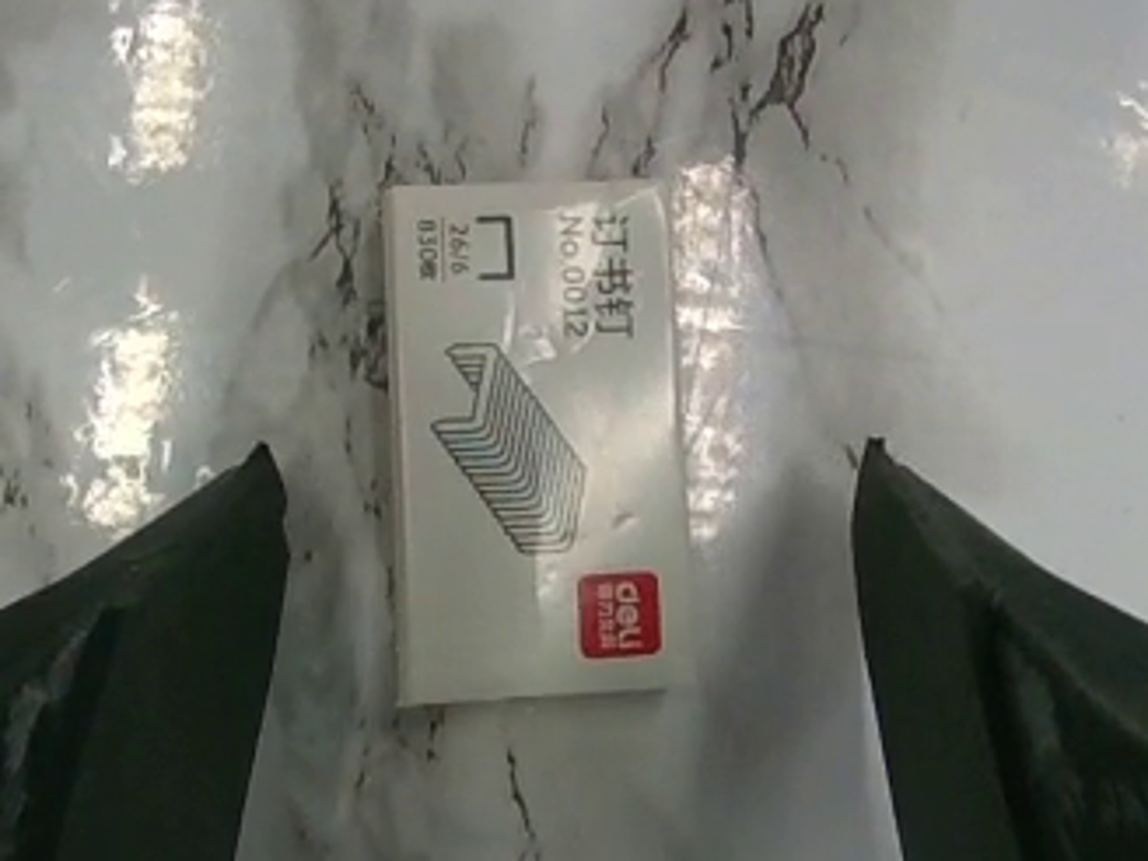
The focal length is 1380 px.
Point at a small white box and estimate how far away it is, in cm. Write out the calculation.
Position in the image: (530, 295)
Edge pixels: (532, 187), (546, 694)
Size in pixels = sqrt((546 - 532)**2 + (694 - 187)**2) = 507 px
True size ~ 5.3 cm
Depth = focal length * true size / size in pixels = 1380 * 5.3 / 507 = 14.4 cm
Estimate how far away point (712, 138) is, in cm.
16.7
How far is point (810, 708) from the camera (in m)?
0.16
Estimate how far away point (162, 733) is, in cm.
11.0
